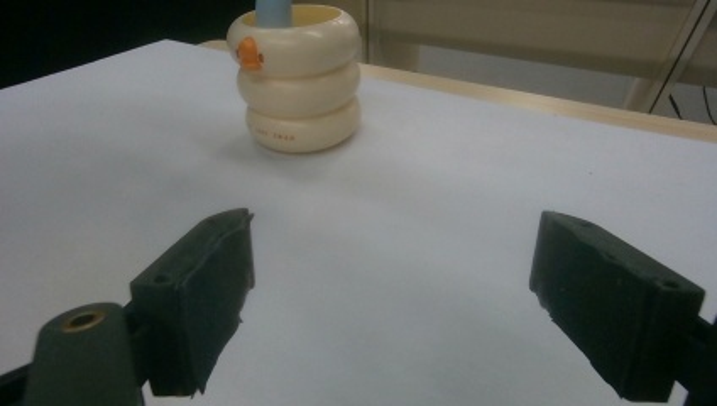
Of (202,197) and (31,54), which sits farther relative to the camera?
(31,54)

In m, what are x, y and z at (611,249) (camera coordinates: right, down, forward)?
(0.054, 0.010, 0.078)

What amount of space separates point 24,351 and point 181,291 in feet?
0.611

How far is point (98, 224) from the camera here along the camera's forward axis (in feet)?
0.821

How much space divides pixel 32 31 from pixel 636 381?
1.017m

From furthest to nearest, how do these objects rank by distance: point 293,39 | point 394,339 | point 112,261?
point 293,39, point 112,261, point 394,339

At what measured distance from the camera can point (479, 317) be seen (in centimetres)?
18.9

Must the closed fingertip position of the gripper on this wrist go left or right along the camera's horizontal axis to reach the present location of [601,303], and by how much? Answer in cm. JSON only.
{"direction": "right", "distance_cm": 4.2}

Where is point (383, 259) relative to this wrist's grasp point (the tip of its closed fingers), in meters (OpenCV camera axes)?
(0.006, 0.028, 0.108)

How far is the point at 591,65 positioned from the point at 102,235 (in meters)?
1.748

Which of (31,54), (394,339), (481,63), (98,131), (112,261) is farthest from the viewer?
(481,63)

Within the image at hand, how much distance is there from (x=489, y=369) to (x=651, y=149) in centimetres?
26.7

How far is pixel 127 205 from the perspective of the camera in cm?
26.6

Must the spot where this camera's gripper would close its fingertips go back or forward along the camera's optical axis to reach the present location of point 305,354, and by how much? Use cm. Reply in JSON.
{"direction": "forward", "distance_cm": 6.3}

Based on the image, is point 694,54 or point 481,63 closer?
point 694,54

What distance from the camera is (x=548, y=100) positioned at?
44.6cm

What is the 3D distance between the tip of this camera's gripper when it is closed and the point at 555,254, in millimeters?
46

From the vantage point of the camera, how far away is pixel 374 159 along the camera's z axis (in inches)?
12.00

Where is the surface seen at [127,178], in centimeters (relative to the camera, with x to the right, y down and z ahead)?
(-18.4, -1.9, 29.2)

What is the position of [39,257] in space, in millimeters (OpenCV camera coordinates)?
(-199, 35, 227)

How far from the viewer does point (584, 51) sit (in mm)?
1447

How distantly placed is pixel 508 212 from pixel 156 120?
1.118 ft

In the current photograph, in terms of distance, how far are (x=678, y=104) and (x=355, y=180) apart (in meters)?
1.947

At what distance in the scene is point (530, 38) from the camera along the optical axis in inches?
59.22

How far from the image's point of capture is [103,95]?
1.383 feet

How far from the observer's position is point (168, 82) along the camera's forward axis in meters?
0.451

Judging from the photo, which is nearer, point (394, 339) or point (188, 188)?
point (394, 339)
